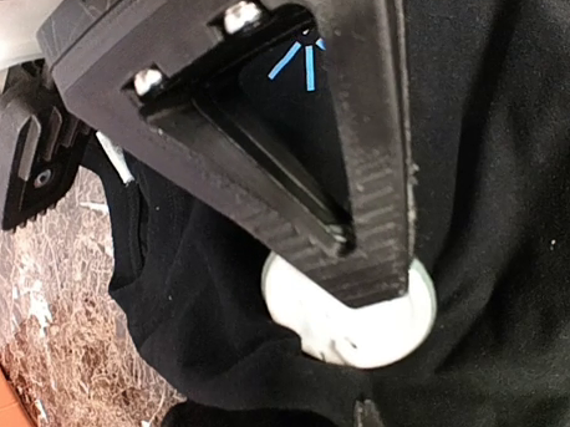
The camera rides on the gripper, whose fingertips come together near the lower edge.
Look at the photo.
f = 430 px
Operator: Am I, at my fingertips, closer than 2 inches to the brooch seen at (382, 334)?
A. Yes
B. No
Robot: A. Yes
